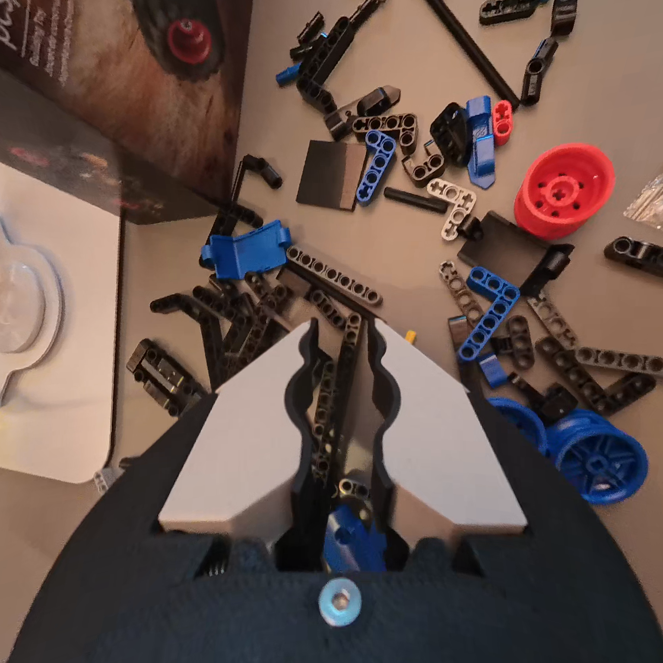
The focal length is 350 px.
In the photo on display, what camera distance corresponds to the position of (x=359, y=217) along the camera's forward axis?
18.2 cm

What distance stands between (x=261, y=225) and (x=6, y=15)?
4.29 inches

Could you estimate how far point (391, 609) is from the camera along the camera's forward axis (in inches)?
1.77

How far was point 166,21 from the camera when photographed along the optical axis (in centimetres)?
15.8

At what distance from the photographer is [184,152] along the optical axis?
17.3cm

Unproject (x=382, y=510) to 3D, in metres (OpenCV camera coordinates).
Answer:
(0.011, 0.038, 0.071)

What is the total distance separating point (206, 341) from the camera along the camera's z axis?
0.197 m

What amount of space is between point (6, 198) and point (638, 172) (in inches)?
14.74

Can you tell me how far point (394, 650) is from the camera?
0.041 metres

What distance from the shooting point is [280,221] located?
0.190m

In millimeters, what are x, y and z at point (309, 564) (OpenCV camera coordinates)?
(-11, 120, 170)

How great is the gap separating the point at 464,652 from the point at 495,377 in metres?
0.122

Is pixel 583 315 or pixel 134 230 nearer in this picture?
pixel 583 315

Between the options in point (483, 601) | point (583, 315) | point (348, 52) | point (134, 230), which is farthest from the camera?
point (134, 230)

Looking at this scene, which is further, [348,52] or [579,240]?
[348,52]

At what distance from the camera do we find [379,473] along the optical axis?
0.070m

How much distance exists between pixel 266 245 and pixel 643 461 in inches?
7.40

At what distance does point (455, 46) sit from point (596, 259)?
0.118 metres

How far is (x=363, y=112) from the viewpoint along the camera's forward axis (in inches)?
7.04

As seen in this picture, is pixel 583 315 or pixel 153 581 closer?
pixel 153 581

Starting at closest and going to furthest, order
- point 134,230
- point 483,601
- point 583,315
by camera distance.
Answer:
point 483,601 → point 583,315 → point 134,230

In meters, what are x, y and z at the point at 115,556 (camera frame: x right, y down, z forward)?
(-0.036, 0.038, 0.056)

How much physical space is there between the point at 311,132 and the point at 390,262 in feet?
0.273
